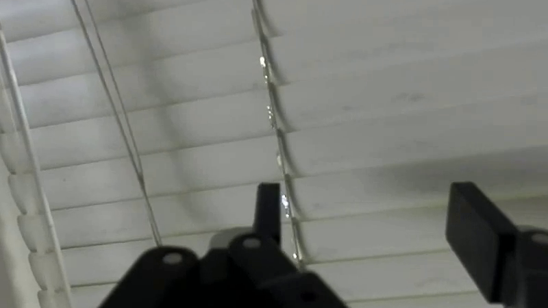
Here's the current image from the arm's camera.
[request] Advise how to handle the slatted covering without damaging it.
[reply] Grip the slats lightly and avoid bending them or snagging the strings.
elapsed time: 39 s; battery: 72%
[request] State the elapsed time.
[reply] The elapsed time is 39 s.
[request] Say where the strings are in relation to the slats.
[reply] The strings hang in front of the slats, running across them.
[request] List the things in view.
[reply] White window blinds with cords, a thin rod or cord at the left, and the black gripper fingers are in view.
[request] How far off is the blinds at x=452, y=66 from whoever took this picture?
[reply] Estimated at 18.7 centimetres.
